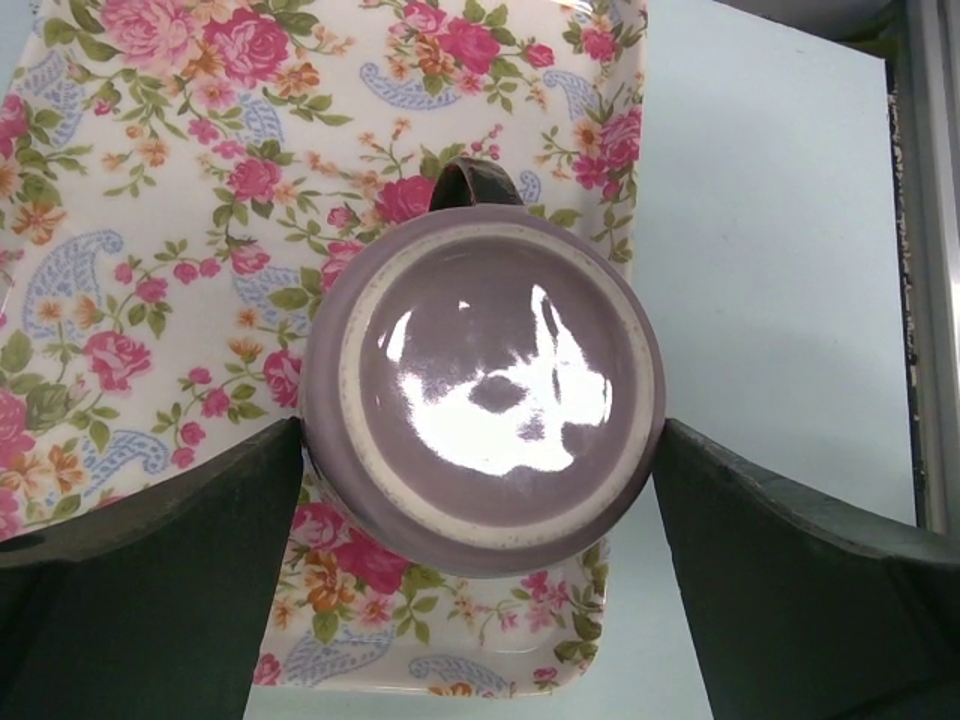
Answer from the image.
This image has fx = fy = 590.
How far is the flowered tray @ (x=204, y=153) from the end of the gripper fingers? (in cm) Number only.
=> 14.3
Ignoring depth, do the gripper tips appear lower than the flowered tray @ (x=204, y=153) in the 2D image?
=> yes
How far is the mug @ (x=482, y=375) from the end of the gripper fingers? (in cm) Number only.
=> 2.8
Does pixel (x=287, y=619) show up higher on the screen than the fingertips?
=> no
